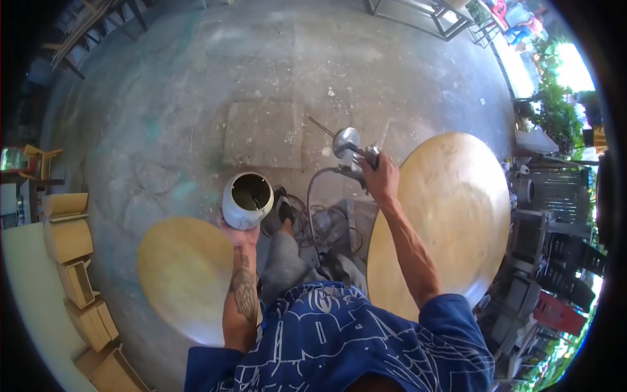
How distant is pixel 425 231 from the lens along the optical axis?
75.8cm

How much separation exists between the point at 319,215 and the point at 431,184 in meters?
0.708

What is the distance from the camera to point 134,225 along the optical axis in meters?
1.170

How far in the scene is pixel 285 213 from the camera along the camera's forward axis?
118.6 centimetres

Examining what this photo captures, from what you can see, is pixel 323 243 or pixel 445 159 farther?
pixel 323 243

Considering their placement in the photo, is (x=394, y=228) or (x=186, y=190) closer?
(x=394, y=228)

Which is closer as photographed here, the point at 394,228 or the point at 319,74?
the point at 394,228

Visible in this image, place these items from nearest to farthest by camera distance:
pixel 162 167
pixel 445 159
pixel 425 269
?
pixel 425 269 < pixel 445 159 < pixel 162 167

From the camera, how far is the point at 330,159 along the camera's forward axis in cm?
126.5

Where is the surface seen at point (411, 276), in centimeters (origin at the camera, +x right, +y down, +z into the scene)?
(21.9, 15.9, 35.8)

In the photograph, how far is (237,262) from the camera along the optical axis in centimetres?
44.1

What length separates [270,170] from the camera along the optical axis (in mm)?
1199

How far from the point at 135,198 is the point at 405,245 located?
1.731 m

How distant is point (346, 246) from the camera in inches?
50.08

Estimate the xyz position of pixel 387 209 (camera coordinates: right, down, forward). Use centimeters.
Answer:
(16.4, 1.9, 39.0)

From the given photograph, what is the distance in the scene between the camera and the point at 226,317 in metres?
0.341

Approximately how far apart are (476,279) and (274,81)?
181.1 cm

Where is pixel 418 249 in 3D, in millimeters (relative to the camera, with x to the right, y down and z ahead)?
(225, 100, 354)

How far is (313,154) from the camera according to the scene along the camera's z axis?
49.13 inches

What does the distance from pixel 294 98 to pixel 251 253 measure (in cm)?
105.7

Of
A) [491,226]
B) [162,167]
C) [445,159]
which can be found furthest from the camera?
[162,167]

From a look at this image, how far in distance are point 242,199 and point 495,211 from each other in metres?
1.373

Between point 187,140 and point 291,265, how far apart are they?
1.136 m
